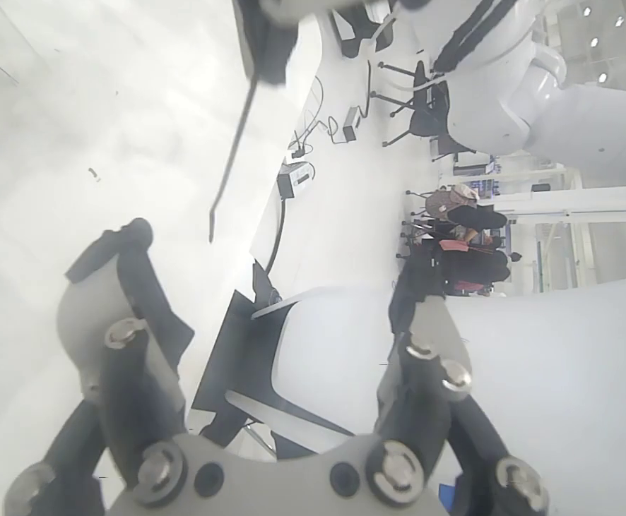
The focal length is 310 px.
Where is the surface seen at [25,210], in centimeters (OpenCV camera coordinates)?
(-20.6, -3.4, 20.5)

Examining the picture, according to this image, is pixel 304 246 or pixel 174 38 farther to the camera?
pixel 304 246

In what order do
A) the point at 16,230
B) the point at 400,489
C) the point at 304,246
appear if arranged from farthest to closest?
the point at 304,246 → the point at 16,230 → the point at 400,489

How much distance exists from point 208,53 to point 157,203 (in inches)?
7.69

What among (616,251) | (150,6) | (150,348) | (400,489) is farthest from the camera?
(616,251)

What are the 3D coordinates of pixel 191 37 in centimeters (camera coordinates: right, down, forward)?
(-13.5, -24.2, 33.3)

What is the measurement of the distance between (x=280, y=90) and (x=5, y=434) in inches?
19.88

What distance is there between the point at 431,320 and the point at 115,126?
29.6 centimetres

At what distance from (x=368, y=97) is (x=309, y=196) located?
143.8 centimetres

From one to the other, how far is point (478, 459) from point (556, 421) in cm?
30.0

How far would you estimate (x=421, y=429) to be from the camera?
75 millimetres

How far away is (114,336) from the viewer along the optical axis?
0.252ft

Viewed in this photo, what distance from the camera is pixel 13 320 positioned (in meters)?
0.201

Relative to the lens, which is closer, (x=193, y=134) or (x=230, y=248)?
(x=193, y=134)

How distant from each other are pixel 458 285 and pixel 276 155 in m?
3.668

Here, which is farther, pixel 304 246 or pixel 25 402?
pixel 304 246

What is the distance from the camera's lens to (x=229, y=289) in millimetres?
392

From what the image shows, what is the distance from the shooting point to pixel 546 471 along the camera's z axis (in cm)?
30.1

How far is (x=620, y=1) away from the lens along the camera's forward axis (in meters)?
4.147

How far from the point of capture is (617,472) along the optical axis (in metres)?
0.282

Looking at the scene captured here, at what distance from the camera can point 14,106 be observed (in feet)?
0.652

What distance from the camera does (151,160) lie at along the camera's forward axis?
0.293 m

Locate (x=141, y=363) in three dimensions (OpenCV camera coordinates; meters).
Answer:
(-0.043, 0.026, 0.074)
